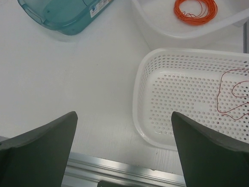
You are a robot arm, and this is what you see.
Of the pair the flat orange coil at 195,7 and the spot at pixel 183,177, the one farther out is the flat orange coil at 195,7.
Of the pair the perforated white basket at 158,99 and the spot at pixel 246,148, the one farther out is the perforated white basket at 158,99.
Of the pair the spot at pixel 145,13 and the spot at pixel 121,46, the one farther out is the spot at pixel 121,46.
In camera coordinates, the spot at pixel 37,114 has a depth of 476 mm.
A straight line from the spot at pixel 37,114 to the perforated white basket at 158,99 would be 346 mm long.
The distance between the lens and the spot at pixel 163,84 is 472 mm.
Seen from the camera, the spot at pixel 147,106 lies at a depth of 457 mm.
